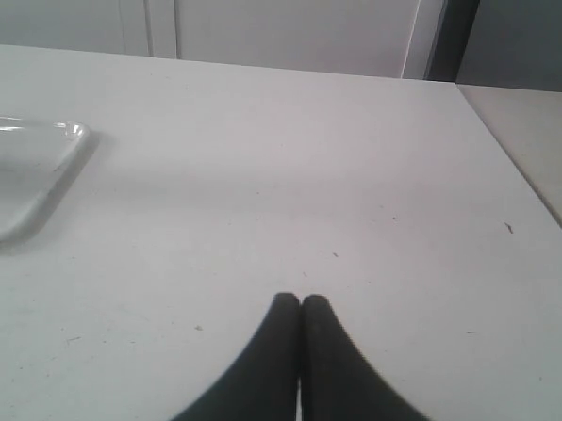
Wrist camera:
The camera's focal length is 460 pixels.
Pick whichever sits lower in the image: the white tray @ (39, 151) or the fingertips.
The fingertips

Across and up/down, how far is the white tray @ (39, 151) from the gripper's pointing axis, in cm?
Left: 24.7 cm; down: 3.6 cm

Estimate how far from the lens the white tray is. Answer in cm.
~45.0 cm

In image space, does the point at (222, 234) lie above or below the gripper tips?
Above

